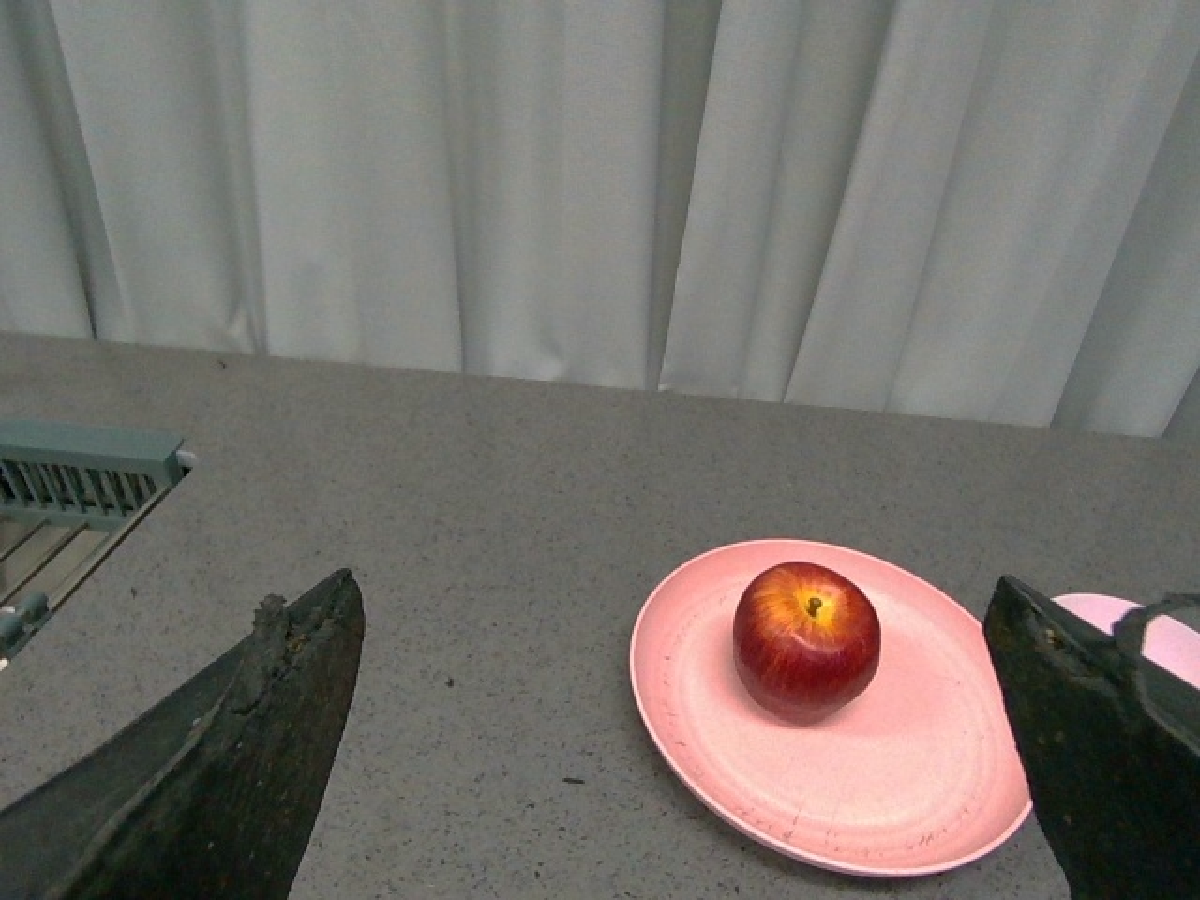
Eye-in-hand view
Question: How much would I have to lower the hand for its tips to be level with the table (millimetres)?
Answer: The drop is 284 millimeters.

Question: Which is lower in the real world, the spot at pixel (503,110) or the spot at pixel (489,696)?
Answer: It's the spot at pixel (489,696).

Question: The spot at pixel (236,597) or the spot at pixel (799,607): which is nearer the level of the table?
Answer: The spot at pixel (236,597) is lower.

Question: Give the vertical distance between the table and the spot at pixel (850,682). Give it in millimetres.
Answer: It's 54 millimeters up.

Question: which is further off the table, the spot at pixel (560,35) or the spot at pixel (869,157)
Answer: The spot at pixel (560,35) is higher.

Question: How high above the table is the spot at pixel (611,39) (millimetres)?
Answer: It's 310 millimeters up.

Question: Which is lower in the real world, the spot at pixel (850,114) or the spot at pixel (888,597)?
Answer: The spot at pixel (888,597) is lower.

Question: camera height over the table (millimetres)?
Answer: It's 354 millimeters up.

